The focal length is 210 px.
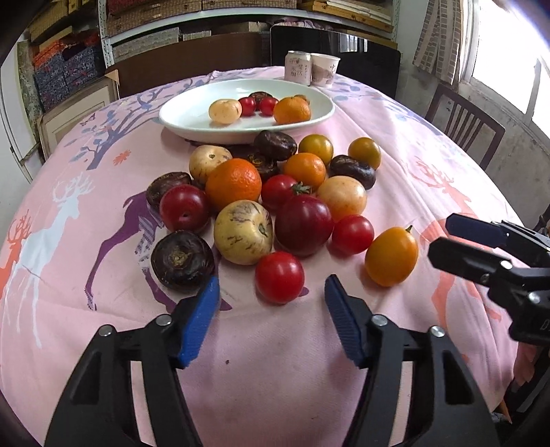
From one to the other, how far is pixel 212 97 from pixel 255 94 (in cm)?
9.2

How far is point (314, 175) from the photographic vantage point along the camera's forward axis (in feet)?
0.556

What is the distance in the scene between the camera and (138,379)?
0.085 meters

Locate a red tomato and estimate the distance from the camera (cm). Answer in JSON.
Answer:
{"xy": [280, 277], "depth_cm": 11.3}

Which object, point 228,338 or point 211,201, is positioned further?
point 211,201

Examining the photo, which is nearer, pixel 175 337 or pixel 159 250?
pixel 175 337

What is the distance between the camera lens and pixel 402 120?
12.22 inches

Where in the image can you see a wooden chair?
[461, 127]

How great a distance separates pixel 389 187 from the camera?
0.195 meters

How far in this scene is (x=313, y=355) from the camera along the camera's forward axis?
105 millimetres

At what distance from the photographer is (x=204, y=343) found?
108 mm

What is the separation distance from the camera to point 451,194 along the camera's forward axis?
0.200 m

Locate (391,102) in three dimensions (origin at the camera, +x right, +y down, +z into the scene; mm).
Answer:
(274, -283, 367)

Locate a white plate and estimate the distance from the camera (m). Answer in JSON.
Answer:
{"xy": [186, 117], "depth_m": 0.272}

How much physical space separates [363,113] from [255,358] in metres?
0.395

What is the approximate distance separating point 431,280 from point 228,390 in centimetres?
16.3

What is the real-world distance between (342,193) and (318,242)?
4.4 cm

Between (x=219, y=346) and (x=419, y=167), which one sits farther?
(x=419, y=167)

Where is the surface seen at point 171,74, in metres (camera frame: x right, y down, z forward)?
(-0.543, -0.821, 0.826)

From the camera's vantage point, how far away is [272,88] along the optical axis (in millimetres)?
342
